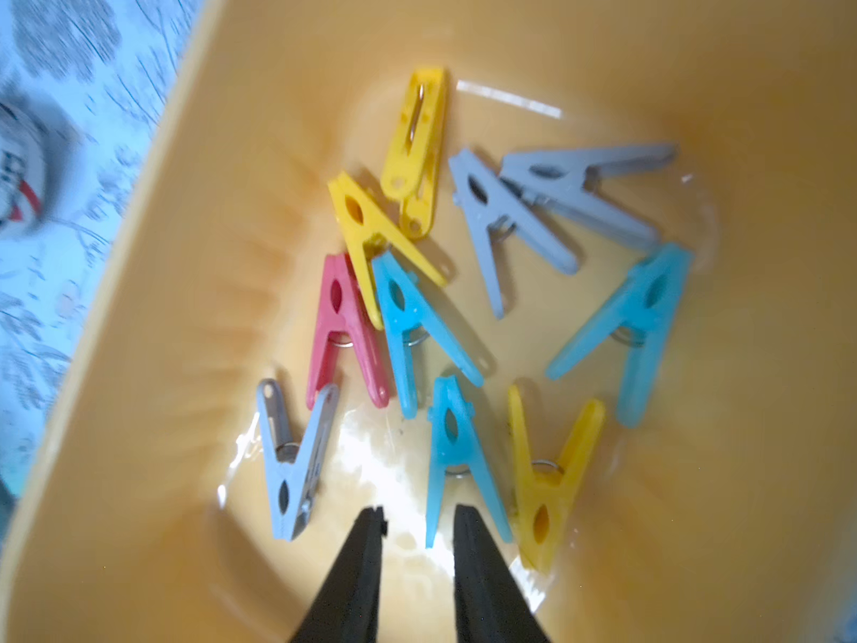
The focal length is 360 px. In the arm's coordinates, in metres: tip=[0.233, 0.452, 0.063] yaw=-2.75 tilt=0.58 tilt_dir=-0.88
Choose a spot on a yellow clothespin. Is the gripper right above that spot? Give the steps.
Yellow clothespin: at (545, 490)
Going straight down, the gripper lands at: (437, 483)
Error right in the image ≈ 0.037 m
Error up in the image ≈ 0.000 m
Image right, in the arm's axes = (cos(yaw), sin(yaw)) = (cos(-2.75), sin(-2.75)) = (-0.924, -0.382)
Image up, in the arm's axes = (-sin(yaw), cos(yaw)) = (0.382, -0.924)
Move = error right × image right + error up × image up = 0.037 × (-0.924, -0.382) + 0.000 × (0.382, -0.924) = (-0.034, -0.014) m
Goal = tip + move = (0.233, 0.452) + (-0.034, -0.014) = (0.199, 0.438) m
Distance to move = √((-0.034)² + (-0.014)²) = 0.037 m
Lined up (within 0.02 m)? 0.037 ≥ 0.02, so no
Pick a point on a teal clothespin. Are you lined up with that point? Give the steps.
Teal clothespin: at (456, 447)
Going straight down, the gripper lands at: (437, 483)
Error right in the image ≈ 0.007 m
Error up in the image ≈ 0.012 m
Image right, in the arm's axes = (cos(yaw), sin(yaw)) = (cos(-2.75), sin(-2.75)) = (-0.924, -0.382)
Image up, in the arm's axes = (-sin(yaw), cos(yaw)) = (0.382, -0.924)
Move = error right × image right + error up × image up = 0.007 × (-0.924, -0.382) + 0.012 × (0.382, -0.924) = (-0.002, -0.014) m
Goal = tip + move = (0.233, 0.452) + (-0.002, -0.014) = (0.231, 0.438) m
Distance to move = √((-0.002)² + (-0.014)²) = 0.014 m
Lined up (within 0.02 m)? 0.014 < 0.02, so yes
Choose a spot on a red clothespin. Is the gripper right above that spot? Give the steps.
Red clothespin: at (341, 313)
Going straight down, the gripper lands at: (437, 483)
Error right in the image ≈ -0.034 m
Error up in the image ≈ 0.056 m
Image right, in the arm's axes = (cos(yaw), sin(yaw)) = (cos(-2.75), sin(-2.75)) = (-0.924, -0.382)
Image up, in the arm's axes = (-sin(yaw), cos(yaw)) = (0.382, -0.924)
Move = error right × image right + error up × image up = -0.034 × (-0.924, -0.382) + 0.056 × (0.382, -0.924) = (0.053, -0.039) m
Goal = tip + move = (0.233, 0.452) + (0.053, -0.039) = (0.286, 0.413) m
Distance to move = √(0.053² + (-0.039)²) = 0.066 m
Lined up (within 0.02 m)? 0.066 ≥ 0.02, so no
